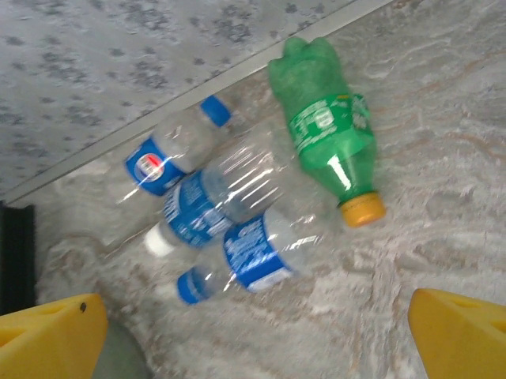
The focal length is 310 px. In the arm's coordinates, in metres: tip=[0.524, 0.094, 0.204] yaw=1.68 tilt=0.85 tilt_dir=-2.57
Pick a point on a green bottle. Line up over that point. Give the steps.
Green bottle: at (326, 132)
Going straight down, the gripper lands at: (358, 290)
Error right in the picture ≈ 0.001 m
Error up in the picture ≈ 0.110 m
Picture right, in the arm's axes = (cos(yaw), sin(yaw)) = (cos(1.68), sin(1.68)) = (-0.109, 0.994)
Picture up, in the arm's axes = (-sin(yaw), cos(yaw)) = (-0.994, -0.109)
Move = error right × picture right + error up × picture up = 0.001 × (-0.109, 0.994) + 0.110 × (-0.994, -0.109) = (-0.109, -0.011) m
New position = tip + move = (0.524, 0.094) + (-0.109, -0.011) = (0.415, 0.083) m
Length of the move = √((-0.109)² + (-0.011)²) = 0.110 m
Lined up to begin with (within 0.02 m)? 0.110 ≥ 0.02, so no
